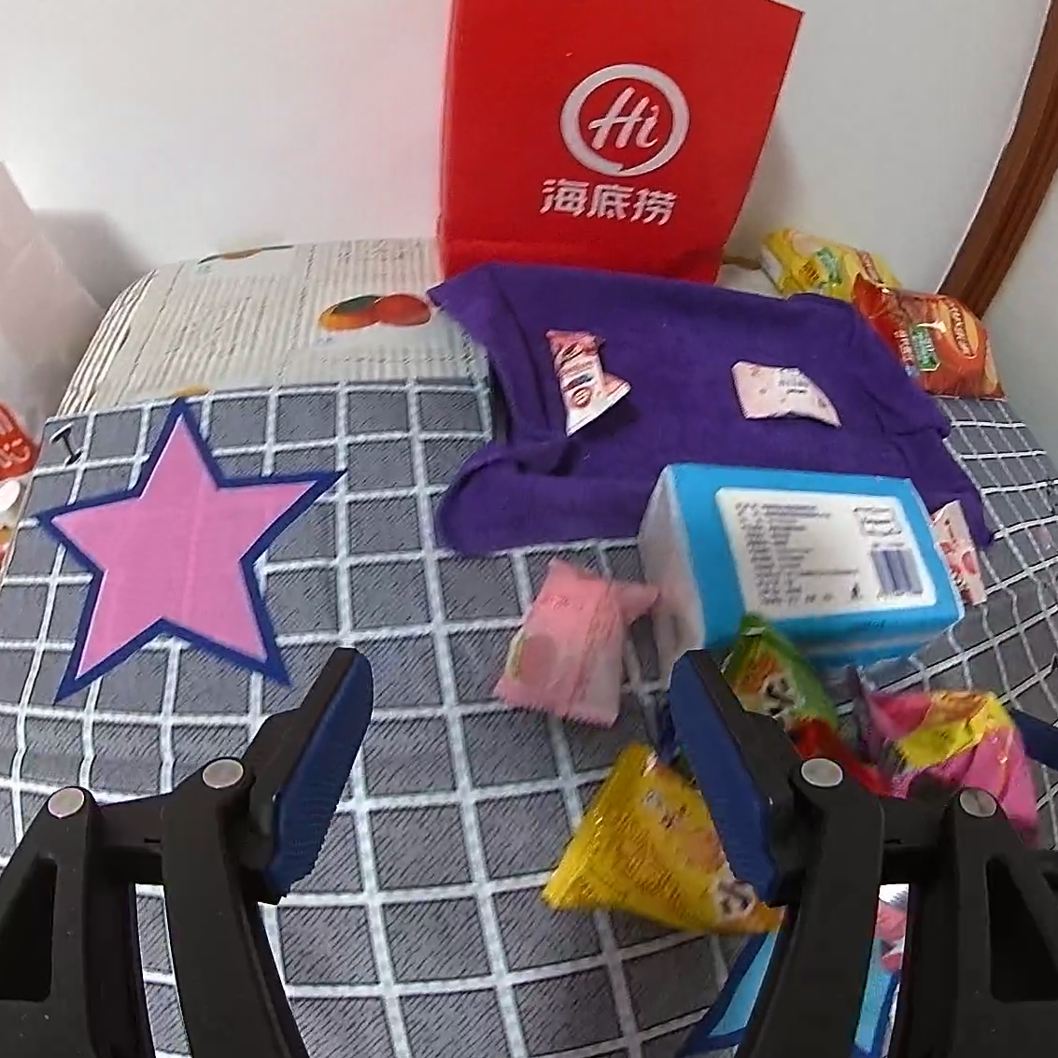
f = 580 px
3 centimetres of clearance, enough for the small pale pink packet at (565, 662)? No
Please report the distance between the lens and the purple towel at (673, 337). 40.2 centimetres
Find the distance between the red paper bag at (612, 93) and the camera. 28.8 centimetres
